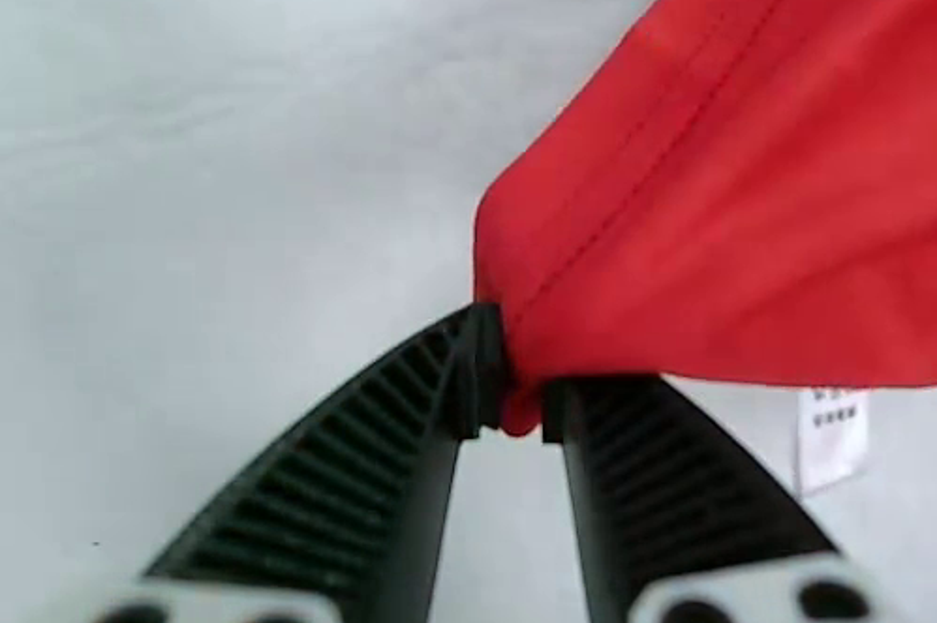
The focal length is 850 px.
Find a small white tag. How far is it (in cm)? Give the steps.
Position in the image: (832, 417)
Endpoints: (797, 441), (868, 441)
Size in pixels = 868 − 797 = 71 px
Actual size ≈ 1.6 cm
Distance from the camera = focal length × actual size ÷ size in pixels = 850 × 1.6 ÷ 71 = 19.2 cm
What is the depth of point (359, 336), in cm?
22.7
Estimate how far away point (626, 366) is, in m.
0.126
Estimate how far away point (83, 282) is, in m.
0.243
